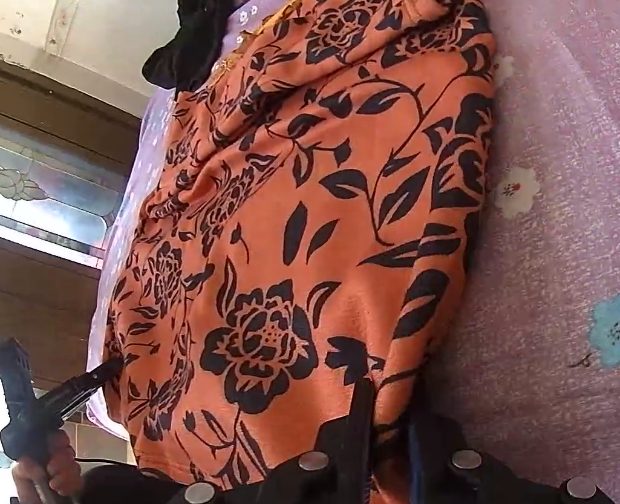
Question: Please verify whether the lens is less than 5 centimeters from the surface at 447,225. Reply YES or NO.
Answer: NO

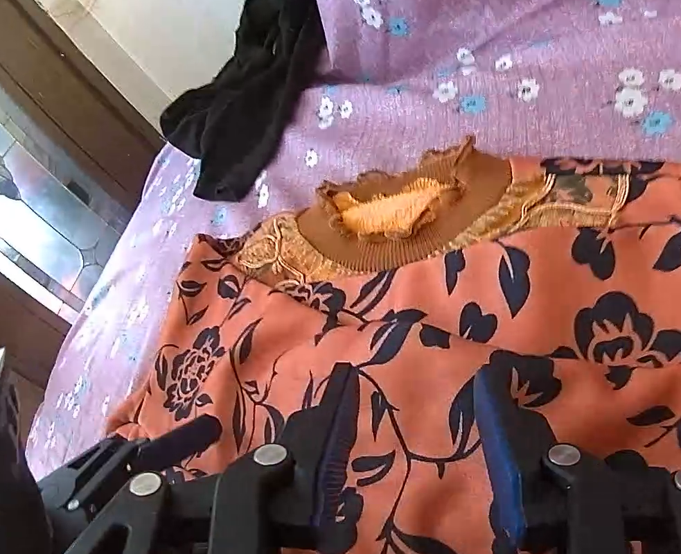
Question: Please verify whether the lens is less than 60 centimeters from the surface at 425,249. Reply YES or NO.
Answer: YES

